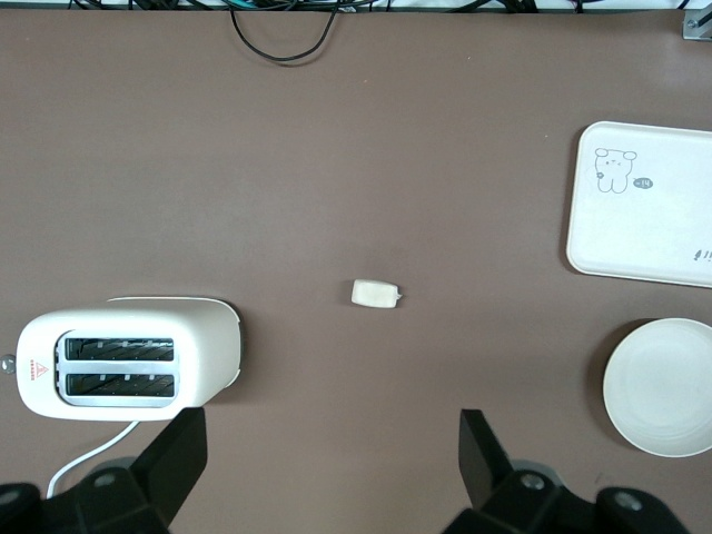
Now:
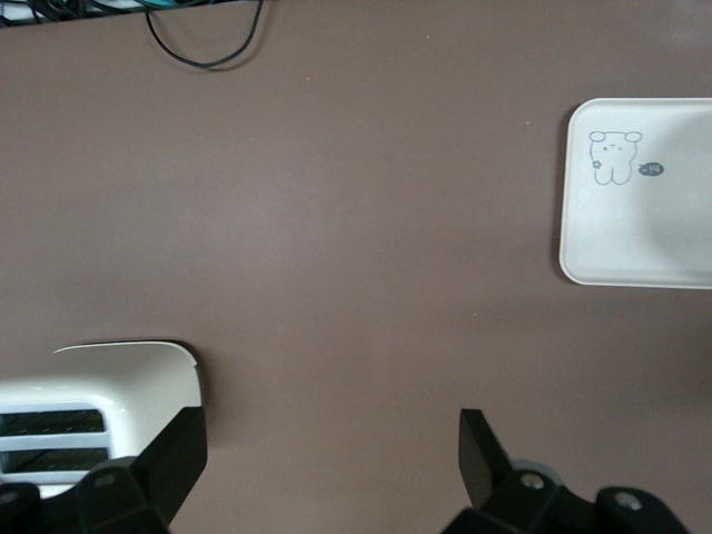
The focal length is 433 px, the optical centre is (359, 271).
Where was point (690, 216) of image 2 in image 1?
[673, 224]
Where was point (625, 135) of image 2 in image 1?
[624, 153]
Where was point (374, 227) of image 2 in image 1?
[411, 211]
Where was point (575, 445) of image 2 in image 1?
[571, 416]
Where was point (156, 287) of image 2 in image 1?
[208, 249]
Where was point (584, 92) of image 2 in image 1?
[593, 116]
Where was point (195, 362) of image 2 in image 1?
[239, 320]
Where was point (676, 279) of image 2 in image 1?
[660, 276]
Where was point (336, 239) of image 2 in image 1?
[377, 219]
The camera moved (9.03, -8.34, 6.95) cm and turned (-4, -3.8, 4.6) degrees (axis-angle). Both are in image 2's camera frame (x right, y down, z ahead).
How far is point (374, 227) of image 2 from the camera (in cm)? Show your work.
Match in image 1: (411, 211)
Lens distortion: small
Corrected for the turn = (411, 211) rotated by (4, 3.8, -4.6) degrees = (435, 174)
Shift in x = 435 - 374 = 61 px
Pixels from centre = 435 - 359 = 76 px
Depth = (focal length × move right - pixels from centre × move ahead) / shift = (433 × 9.03 - 76 × 6.95) / 61 = (3909.99 - 528.2) / 61 = 3381.79 / 61 = 55.4 cm
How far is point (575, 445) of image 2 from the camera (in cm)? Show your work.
Match in image 1: (571, 416)
Lens distortion: small
Corrected for the turn = (571, 416) rotated by (4, 3.8, -4.6) degrees = (613, 369)
Shift in y = 369 - 445 = -76 px
Pixels from centre = 369 - 271 = 98 px
Depth = (focal length × move down - pixels from centre × move ahead) / shift = (433 × (-8.34) - 98 × 6.95) / (-76) = (-3611.22 - 681.1) / (-76) = -4292.32 / (-76) = 56.5 cm
